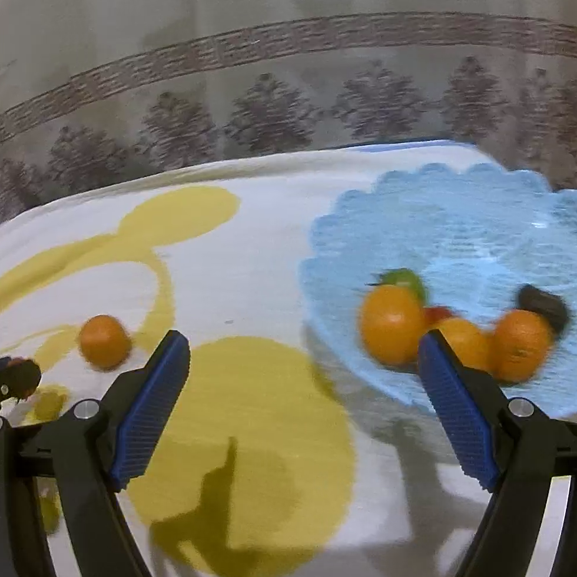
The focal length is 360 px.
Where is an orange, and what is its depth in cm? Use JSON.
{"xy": [391, 311], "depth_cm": 17.6}
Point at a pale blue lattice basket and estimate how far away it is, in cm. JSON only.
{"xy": [482, 231], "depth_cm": 26.1}
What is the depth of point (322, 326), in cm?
16.2
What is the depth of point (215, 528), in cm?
13.2
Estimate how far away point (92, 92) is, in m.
0.44
